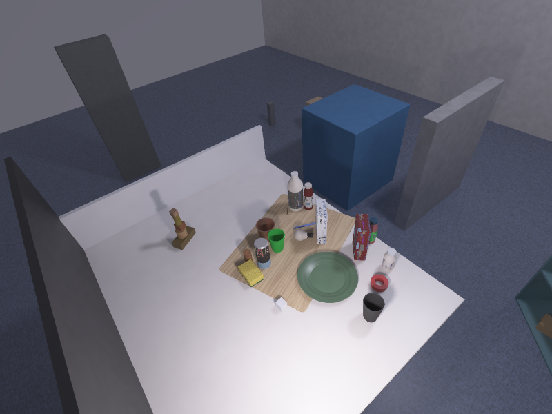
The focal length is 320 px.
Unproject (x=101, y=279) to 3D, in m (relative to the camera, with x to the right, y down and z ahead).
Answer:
(-0.698, 0.291, 1.258)

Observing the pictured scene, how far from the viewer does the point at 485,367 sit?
1665mm

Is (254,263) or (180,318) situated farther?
(254,263)

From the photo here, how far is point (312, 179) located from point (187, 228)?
5.155 feet

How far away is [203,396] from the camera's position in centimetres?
92.8

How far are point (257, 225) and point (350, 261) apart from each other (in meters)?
0.40

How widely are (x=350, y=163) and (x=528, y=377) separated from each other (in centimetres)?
154.3

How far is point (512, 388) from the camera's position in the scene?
1.59 metres

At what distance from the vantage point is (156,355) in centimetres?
102.6

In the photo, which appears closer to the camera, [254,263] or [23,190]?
[23,190]

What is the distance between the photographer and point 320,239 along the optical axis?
128.0cm

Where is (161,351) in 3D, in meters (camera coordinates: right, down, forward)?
(-0.374, 0.474, 1.033)

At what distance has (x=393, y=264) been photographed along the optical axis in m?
1.16

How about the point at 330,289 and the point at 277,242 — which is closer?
the point at 330,289

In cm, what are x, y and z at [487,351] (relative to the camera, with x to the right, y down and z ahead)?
(115.5, 78.9, 172.1)

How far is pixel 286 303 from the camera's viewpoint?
3.595 ft

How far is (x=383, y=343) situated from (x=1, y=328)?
2.40 meters

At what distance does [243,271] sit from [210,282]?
0.442 feet

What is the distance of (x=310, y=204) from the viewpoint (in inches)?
56.18

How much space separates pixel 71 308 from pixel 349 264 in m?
0.89

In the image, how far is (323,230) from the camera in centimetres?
124.4
